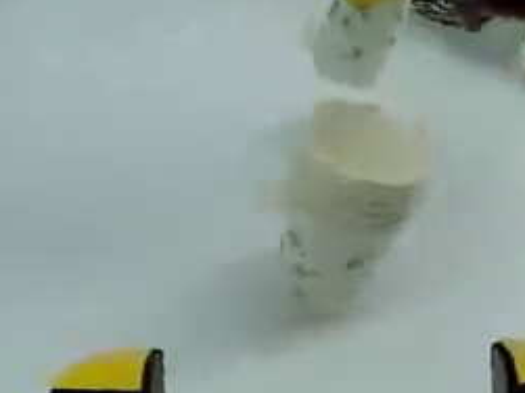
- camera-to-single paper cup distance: 33.2 centimeters.
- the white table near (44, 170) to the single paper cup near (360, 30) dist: 27.3 centimeters.
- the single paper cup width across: 5.8 centimeters.
